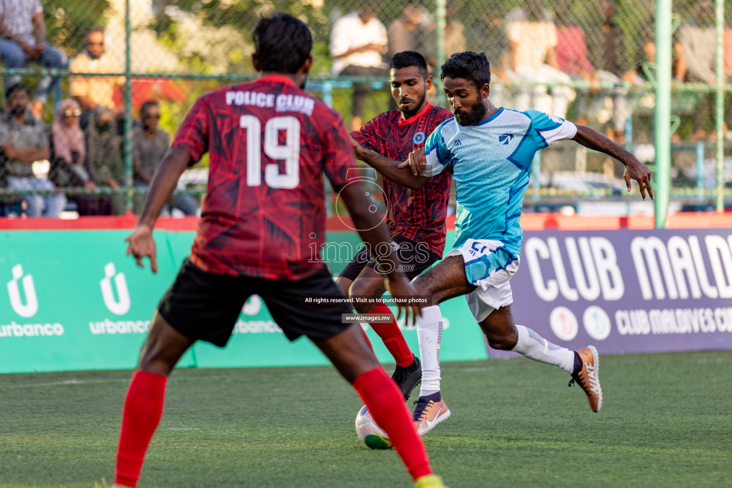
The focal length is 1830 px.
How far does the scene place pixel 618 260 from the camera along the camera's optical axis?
60.6 ft

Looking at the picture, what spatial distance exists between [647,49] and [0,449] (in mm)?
14641

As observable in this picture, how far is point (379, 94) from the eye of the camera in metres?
21.8

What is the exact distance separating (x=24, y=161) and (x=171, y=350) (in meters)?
12.3

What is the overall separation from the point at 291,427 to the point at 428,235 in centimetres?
145

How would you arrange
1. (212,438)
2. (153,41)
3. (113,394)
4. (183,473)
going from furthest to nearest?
(153,41), (113,394), (212,438), (183,473)

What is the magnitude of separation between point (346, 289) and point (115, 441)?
2.02m

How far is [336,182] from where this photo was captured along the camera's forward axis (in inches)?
275

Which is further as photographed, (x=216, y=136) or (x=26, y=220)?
(x=26, y=220)

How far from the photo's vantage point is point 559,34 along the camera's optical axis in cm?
2295

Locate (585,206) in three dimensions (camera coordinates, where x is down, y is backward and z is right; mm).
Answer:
(-592, -28594, 3428)

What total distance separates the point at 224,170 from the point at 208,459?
2758 millimetres

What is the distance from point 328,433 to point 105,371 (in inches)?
235

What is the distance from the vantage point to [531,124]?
1029 centimetres

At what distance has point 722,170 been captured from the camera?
2178cm

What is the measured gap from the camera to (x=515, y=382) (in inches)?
584

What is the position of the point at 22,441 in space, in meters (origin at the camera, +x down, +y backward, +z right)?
(1.11, -10.24, -1.92)

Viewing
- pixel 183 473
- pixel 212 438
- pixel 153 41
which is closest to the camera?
pixel 183 473

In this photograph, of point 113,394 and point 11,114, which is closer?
point 113,394

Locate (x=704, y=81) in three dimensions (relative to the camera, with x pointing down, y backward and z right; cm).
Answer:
(-197, -2227, 411)

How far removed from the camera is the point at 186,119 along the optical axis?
22.9 ft

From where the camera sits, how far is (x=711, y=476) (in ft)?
27.7

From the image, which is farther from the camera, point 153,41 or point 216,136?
point 153,41
